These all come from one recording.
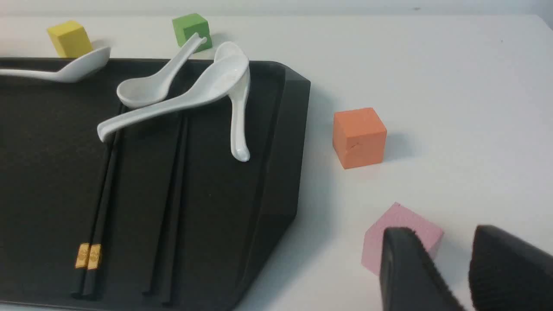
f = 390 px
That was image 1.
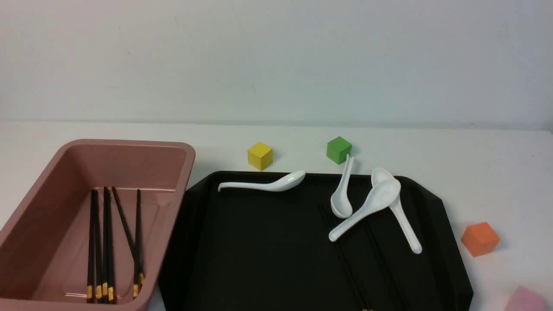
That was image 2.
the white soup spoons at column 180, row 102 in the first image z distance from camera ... 376 millimetres
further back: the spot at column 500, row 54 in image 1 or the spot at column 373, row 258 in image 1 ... The spot at column 500, row 54 in image 1
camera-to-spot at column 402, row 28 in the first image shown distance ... 508 millimetres
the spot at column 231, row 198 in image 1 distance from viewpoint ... 303 millimetres
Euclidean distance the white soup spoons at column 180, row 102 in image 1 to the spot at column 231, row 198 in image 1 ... 127 millimetres
